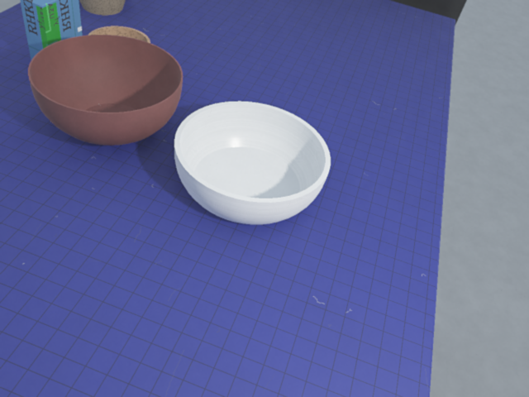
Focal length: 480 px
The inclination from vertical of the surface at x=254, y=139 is 35 deg.
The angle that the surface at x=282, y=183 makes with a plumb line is 90 deg.
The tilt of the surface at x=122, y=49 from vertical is 6 deg.
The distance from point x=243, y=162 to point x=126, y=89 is 15.5 cm.
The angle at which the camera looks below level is 44 deg.
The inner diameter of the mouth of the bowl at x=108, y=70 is 13.5 cm.
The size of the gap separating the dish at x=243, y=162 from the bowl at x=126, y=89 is 1.5 cm.
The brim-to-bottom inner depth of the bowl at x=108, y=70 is 6.1 cm.
